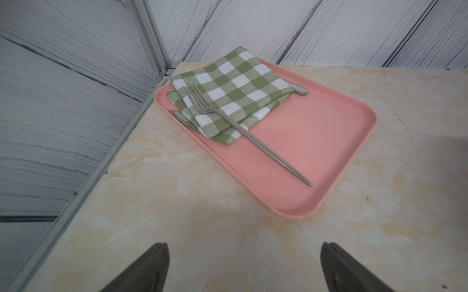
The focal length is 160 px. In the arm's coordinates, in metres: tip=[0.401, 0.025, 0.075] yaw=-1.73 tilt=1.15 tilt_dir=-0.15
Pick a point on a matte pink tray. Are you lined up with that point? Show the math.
Matte pink tray: pixel (304, 132)
Spot straight below the gripper: (239, 261)
Gap right in the picture ≈ 0.092 m
Gap up in the picture ≈ 0.144 m
Picture right, in the arm's axes = (cos(yaw), sin(yaw)) = (cos(-1.73), sin(-1.73)) = (-0.159, -0.987)
Picture up, in the arm's axes = (-sin(yaw), cos(yaw)) = (0.987, -0.159)
Move = gap right × picture right + gap up × picture up = 0.092 × (-0.159, -0.987) + 0.144 × (0.987, -0.159) = (0.127, -0.114) m
Goal = tip + move = (0.401, 0.025) + (0.127, -0.114) = (0.528, -0.089) m
Distance to move = √(0.127² + (-0.114)²) = 0.171 m
Lined up (within 0.02 m)? 0.171 ≥ 0.02, so no
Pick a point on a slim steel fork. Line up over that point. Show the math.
Slim steel fork: pixel (243, 132)
Spot straight below the gripper: (239, 261)
Gap right in the picture ≈ 0.007 m
Gap up in the picture ≈ 0.139 m
Picture right, in the arm's axes = (cos(yaw), sin(yaw)) = (cos(-1.73), sin(-1.73)) = (-0.159, -0.987)
Picture up, in the arm's axes = (-sin(yaw), cos(yaw)) = (0.987, -0.159)
Move = gap right × picture right + gap up × picture up = 0.007 × (-0.159, -0.987) + 0.139 × (0.987, -0.159) = (0.136, -0.029) m
Goal = tip + move = (0.401, 0.025) + (0.136, -0.029) = (0.537, -0.004) m
Distance to move = √(0.136² + (-0.029)²) = 0.139 m
Lined up to begin with (within 0.02 m)? 0.139 ≥ 0.02, so no
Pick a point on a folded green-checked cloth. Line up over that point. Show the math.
Folded green-checked cloth: pixel (235, 83)
Spot straight below the gripper: (239, 261)
Gap right in the picture ≈ -0.004 m
Gap up in the picture ≈ 0.244 m
Picture right, in the arm's axes = (cos(yaw), sin(yaw)) = (cos(-1.73), sin(-1.73)) = (-0.159, -0.987)
Picture up, in the arm's axes = (-sin(yaw), cos(yaw)) = (0.987, -0.159)
Move = gap right × picture right + gap up × picture up = -0.004 × (-0.159, -0.987) + 0.244 × (0.987, -0.159) = (0.241, -0.035) m
Goal = tip + move = (0.401, 0.025) + (0.241, -0.035) = (0.642, -0.010) m
Distance to move = √(0.241² + (-0.035)²) = 0.244 m
Lined up to begin with (within 0.02 m)? 0.244 ≥ 0.02, so no
